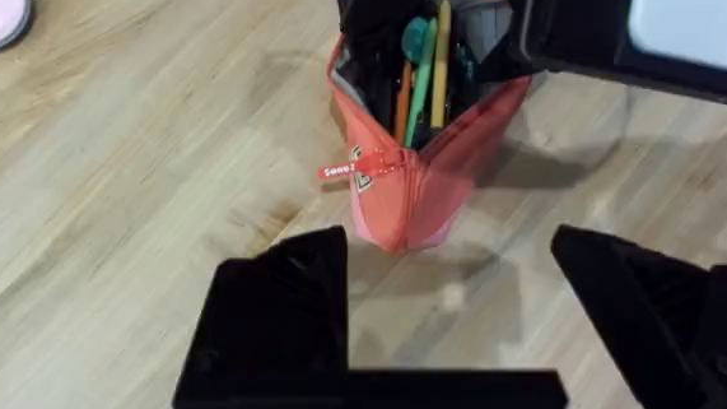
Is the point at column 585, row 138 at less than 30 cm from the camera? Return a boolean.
False
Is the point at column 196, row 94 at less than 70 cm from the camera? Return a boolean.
True
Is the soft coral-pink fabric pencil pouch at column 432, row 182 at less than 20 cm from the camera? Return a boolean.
False
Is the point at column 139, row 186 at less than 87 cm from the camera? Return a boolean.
True
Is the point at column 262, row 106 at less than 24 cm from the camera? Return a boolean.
False
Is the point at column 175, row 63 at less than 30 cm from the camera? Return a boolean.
False
